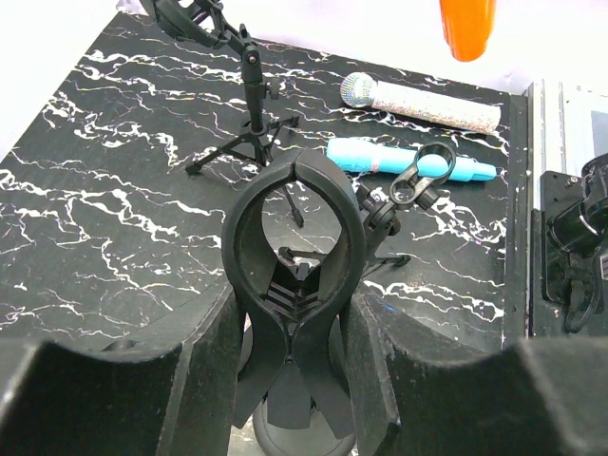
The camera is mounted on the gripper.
Query: To close the sideways distance to the blue microphone, should the arm shift right or left as seen by the wrist camera?
Result: Right.
Query: Someone who gets it wrong says the blue microphone is on which side of the gripper in the camera view, left or right?
Result: Left.
